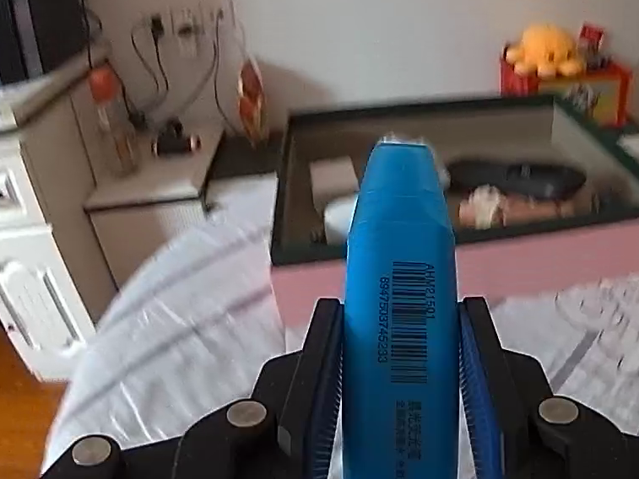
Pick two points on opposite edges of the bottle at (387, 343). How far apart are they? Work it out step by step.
Physical size ≈ 2.4 cm
Edge pixels: (344, 343), (457, 343)
Size in pixels = 457 − 344 = 113 px
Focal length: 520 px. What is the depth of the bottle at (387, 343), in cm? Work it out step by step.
Distance = focal length × physical size / size in pixels = 520 × 2.4 / 113 = 11.0 cm
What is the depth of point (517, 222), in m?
0.313
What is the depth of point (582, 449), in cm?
6.8
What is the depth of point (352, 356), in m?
0.104
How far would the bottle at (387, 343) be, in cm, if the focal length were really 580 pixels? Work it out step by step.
Distance = focal length × physical size / size in pixels = 580 × 2.4 / 113 = 12.3 cm
